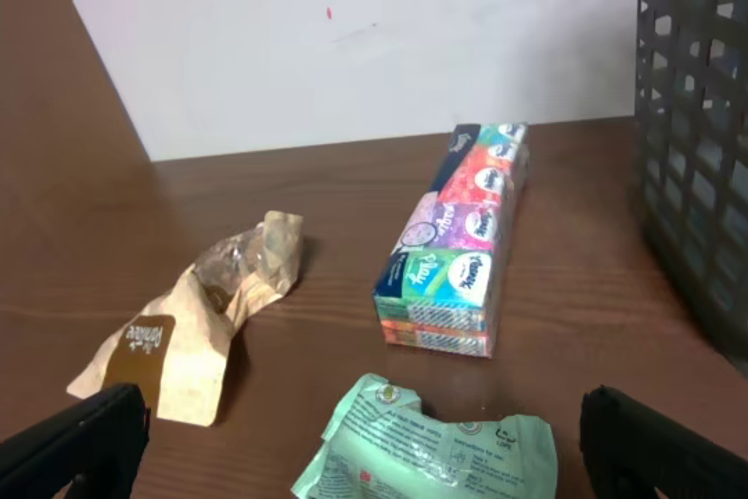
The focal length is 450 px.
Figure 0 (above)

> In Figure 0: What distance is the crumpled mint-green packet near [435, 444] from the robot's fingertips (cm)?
approx. 11.8 centimeters
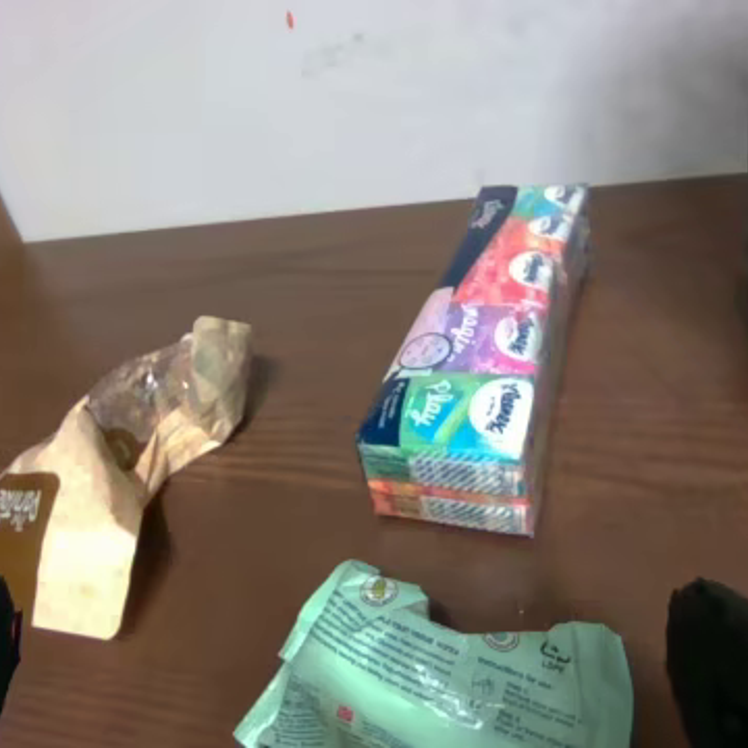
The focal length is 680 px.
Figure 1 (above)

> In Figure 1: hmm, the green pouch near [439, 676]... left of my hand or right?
right
